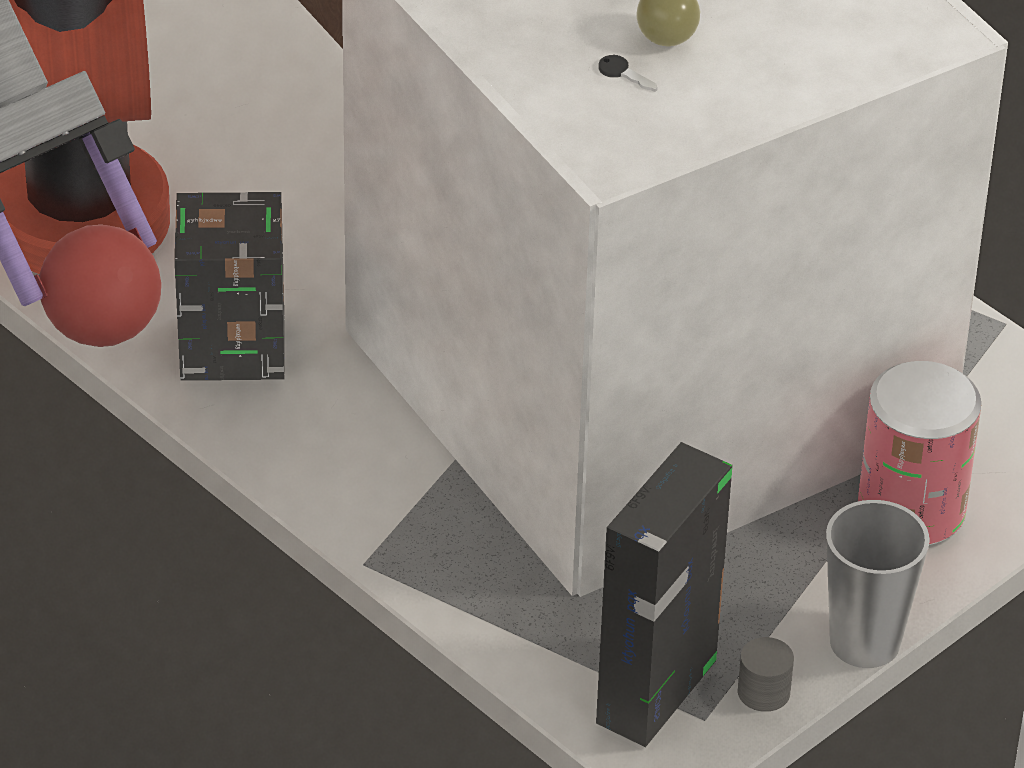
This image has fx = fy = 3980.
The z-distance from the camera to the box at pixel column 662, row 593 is 8 ft.
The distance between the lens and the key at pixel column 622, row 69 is 8 ft.
